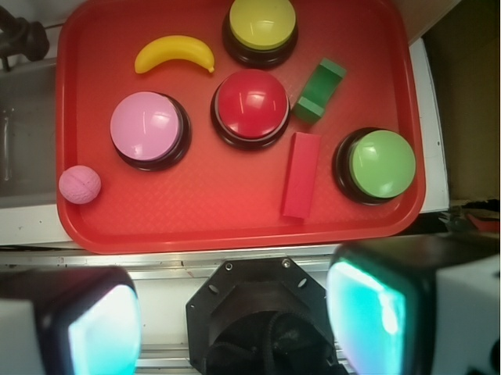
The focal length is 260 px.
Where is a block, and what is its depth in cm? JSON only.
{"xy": [301, 176], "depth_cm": 28.0}
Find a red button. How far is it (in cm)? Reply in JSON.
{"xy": [250, 105], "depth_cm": 25.8}
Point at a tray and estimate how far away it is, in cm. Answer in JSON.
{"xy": [196, 212], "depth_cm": 29.0}
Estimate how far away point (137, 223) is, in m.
0.29
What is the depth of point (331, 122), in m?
0.30
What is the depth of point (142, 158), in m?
0.26
